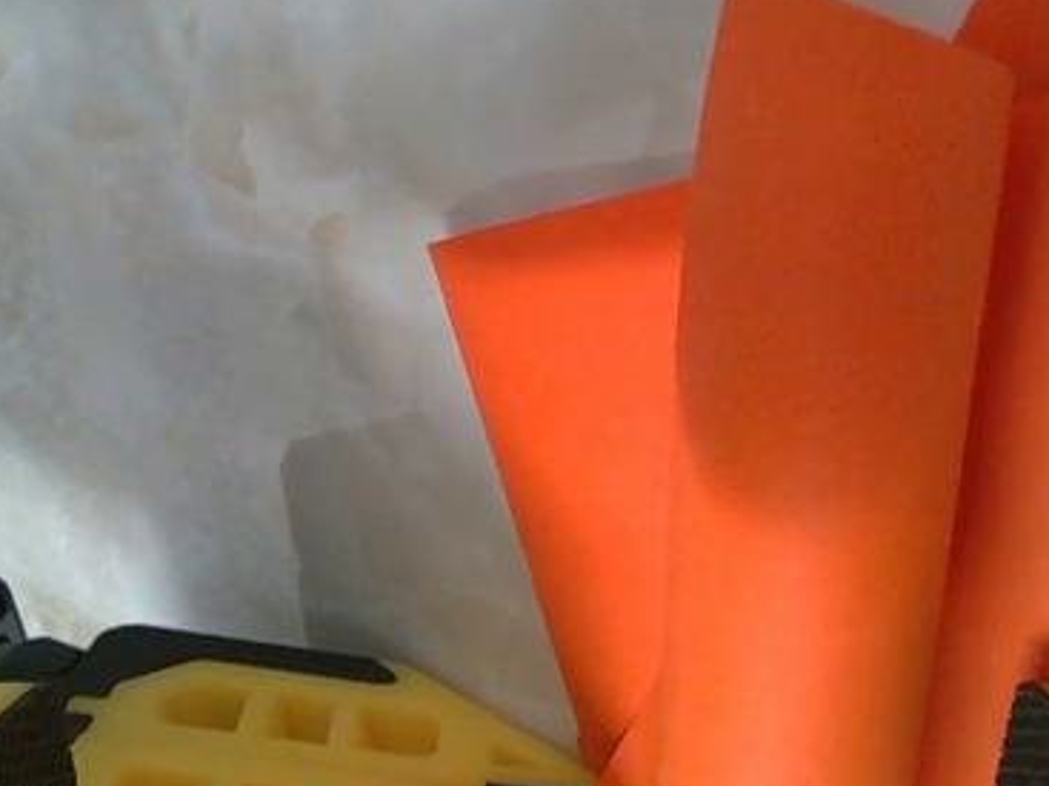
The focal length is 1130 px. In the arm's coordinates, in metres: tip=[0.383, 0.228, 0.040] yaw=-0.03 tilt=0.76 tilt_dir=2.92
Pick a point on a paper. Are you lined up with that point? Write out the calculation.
Paper: pixel (876, 475)
Where the gripper would land if lowered vertically: (645, 662)
Gap right in the image ≈ 0.020 m
Gap up in the image ≈ 0.026 m
Image right, in the arm's axes = (cos(yaw), sin(yaw)) = (cos(-0.03), sin(-0.03)) = (1.000, -0.030)
Image up, in the arm's axes = (-sin(yaw), cos(yaw)) = (0.030, 1.000)
Move = gap right × image right + gap up × image up = 0.020 × (1.000, -0.030) + 0.026 × (0.030, 1.000) = (0.021, 0.025) m
Target = tip + move = (0.383, 0.228) + (0.021, 0.025) = (0.404, 0.253) m
Distance to move = √(0.021² + 0.025²) = 0.033 m
Lined up (within 0.02 m)? 0.033 ≥ 0.02, so no
